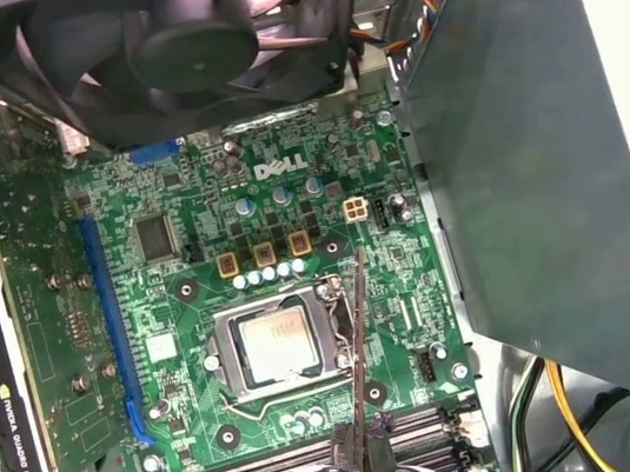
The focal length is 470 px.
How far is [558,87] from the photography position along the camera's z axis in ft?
0.369

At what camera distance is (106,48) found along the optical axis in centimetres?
13.6

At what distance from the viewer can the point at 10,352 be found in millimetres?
161

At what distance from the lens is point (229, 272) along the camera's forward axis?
227mm

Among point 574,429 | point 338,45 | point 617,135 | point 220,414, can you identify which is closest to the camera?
point 617,135

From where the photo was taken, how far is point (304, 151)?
24.0 centimetres

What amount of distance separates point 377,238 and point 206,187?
0.090 m

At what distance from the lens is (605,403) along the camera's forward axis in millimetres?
235

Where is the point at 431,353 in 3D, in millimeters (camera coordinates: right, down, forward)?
(58, 58, 226)

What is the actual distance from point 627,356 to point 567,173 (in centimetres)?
4.8

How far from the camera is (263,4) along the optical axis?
0.461ft

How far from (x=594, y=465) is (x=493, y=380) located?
60 millimetres

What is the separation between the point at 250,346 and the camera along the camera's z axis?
0.225 m

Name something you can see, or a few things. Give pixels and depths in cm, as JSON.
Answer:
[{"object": "motherboard", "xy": [307, 208], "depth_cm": 23.6}, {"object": "cpu socket", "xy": [271, 350], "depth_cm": 22.4}]

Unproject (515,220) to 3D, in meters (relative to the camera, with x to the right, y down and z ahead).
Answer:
(0.068, -0.005, 0.157)

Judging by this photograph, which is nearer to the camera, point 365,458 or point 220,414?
point 365,458

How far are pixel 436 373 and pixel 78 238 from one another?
0.605 ft

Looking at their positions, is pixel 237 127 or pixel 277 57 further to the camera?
pixel 237 127
